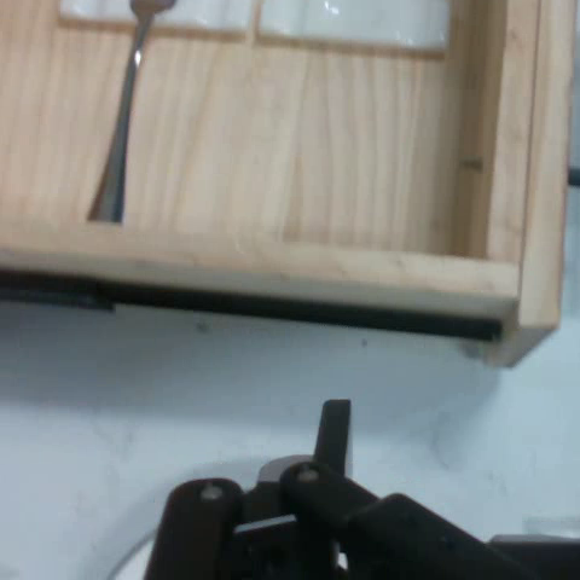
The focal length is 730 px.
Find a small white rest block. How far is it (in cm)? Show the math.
Location: (415, 24)
Opposite edges: (260, 25), (448, 25)
Size in the image = 448 - 260 = 188 px
Physical size ~ 11.1 cm
Distance from the camera = focal length * physical size / size in the image = 730 * 11.1 / 188 = 43.1 cm
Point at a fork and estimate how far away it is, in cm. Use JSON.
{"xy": [109, 202], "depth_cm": 40.7}
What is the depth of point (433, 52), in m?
0.432
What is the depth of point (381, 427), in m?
0.376
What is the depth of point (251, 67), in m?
0.435
